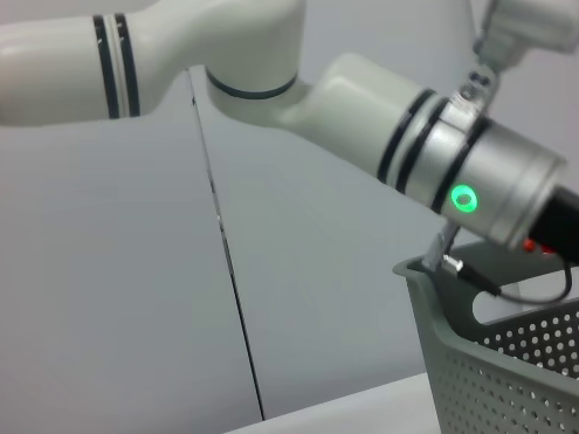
Looking through the camera, the point at (x=146, y=319) is about 84.7 cm away.
The point at (x=325, y=218) sits 88.8 cm from the camera.
Straight-line distance, the point at (x=573, y=419) to the point at (x=75, y=165): 63.4 cm.
Looking at the point at (x=372, y=289) and the point at (x=29, y=95), what sits nearer the lens is the point at (x=29, y=95).
The vector from the point at (x=325, y=218) to the point at (x=233, y=246) has a length of 12.2 cm.
